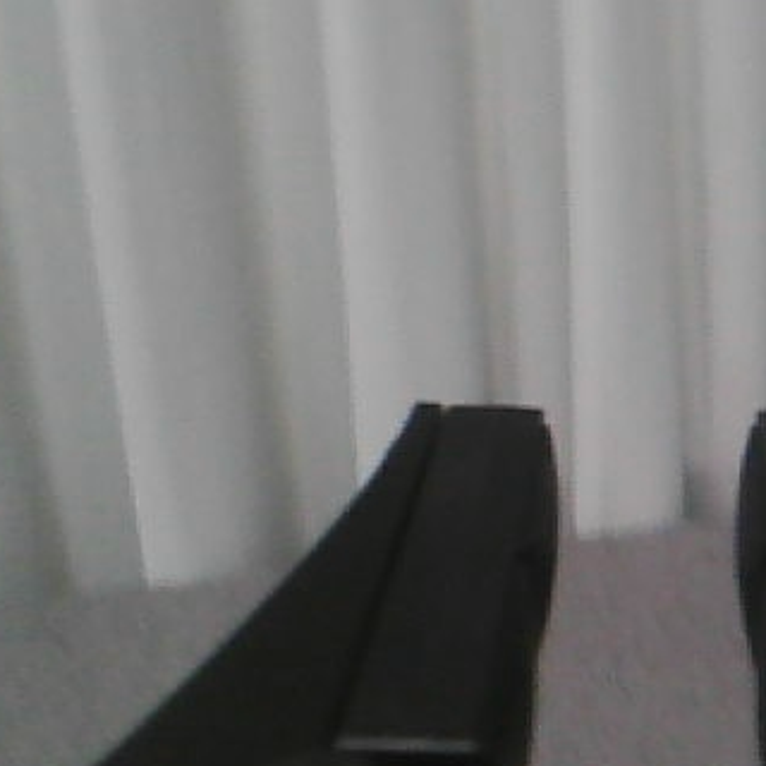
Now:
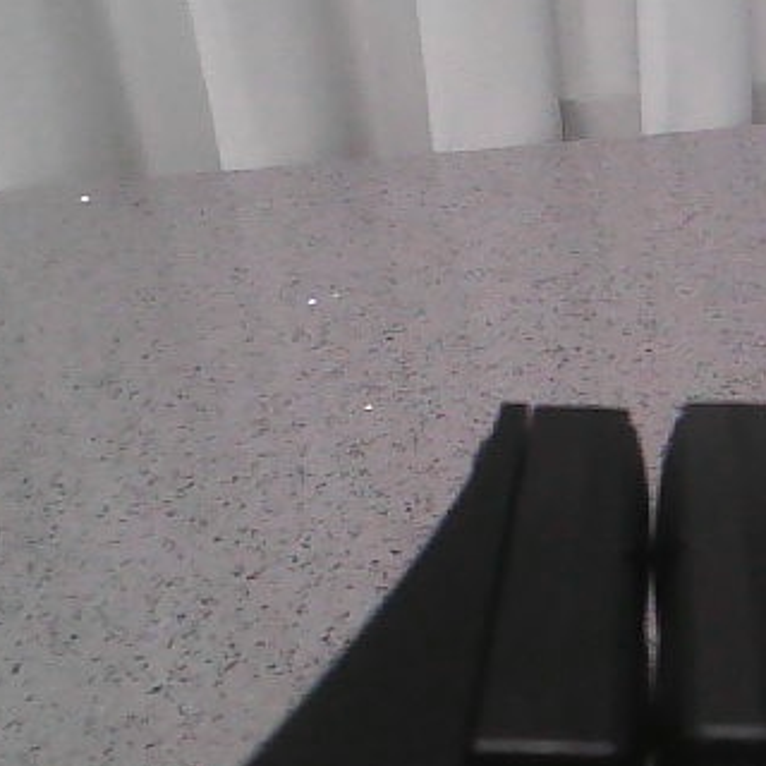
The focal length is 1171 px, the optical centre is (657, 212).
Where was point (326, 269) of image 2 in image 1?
hidden
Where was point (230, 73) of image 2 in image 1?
[160, 491]
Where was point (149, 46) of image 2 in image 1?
[77, 459]
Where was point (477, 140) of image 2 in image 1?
hidden
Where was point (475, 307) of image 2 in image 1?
out of view
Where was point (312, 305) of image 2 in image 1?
out of view
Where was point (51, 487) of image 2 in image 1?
out of view
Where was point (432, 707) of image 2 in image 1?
on the gripper
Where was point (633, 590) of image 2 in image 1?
on the gripper
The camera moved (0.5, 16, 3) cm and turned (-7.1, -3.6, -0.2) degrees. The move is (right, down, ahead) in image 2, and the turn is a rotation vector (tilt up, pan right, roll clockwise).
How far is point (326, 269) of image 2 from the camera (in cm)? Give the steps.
In image 1: hidden, so can't triangulate
Estimated depth ≈ 60.2 cm
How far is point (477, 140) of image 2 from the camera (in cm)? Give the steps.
In image 1: hidden, so can't triangulate
Estimated depth ≈ 74.1 cm
